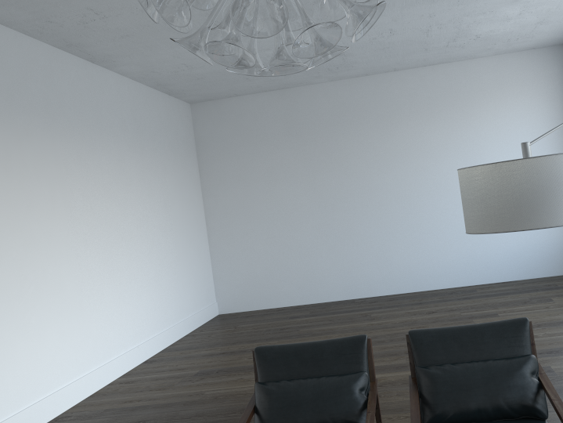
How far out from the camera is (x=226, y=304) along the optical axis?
1056 centimetres

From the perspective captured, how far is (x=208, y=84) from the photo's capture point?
9.31 metres

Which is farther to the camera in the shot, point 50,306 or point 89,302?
point 89,302

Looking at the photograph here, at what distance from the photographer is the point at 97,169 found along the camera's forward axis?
7138 millimetres

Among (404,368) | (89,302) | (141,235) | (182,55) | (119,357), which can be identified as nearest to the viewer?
(404,368)

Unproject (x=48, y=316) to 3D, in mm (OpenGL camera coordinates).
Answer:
(-1930, -874, -5871)

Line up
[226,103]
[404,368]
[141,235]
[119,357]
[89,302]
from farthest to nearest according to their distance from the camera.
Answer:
[226,103] → [141,235] → [119,357] → [89,302] → [404,368]

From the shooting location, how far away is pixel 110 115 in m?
7.64

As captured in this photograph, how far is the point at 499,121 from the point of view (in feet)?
32.1

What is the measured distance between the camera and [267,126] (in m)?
10.4

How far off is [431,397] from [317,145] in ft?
23.4

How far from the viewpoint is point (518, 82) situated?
9.71 metres

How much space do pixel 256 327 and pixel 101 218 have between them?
8.88ft

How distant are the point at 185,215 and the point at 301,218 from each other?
1759 mm

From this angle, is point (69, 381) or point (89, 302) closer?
point (69, 381)

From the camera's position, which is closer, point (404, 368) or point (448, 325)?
point (404, 368)

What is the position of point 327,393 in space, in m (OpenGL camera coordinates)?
(0.23, -0.91, -3.49)

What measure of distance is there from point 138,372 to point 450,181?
5.23 meters

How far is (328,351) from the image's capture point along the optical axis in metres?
3.71

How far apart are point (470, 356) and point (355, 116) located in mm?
6943

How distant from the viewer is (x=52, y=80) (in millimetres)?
6443

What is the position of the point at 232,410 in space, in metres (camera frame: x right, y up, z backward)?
(-0.36, -1.47, -5.18)

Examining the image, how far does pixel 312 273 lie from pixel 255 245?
3.11ft
